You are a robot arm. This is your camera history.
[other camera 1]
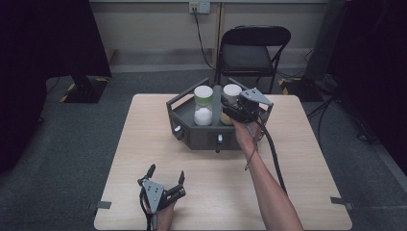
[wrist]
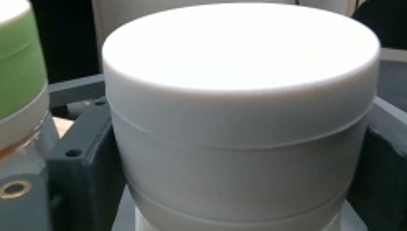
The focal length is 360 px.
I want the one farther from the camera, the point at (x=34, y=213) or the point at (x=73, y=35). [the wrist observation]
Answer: point at (x=73, y=35)
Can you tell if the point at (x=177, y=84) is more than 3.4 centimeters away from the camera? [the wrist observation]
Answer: yes
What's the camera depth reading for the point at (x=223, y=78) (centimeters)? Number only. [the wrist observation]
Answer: 6.2
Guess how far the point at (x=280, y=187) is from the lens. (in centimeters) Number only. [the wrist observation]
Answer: 7.0
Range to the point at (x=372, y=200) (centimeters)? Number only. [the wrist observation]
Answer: 8.8
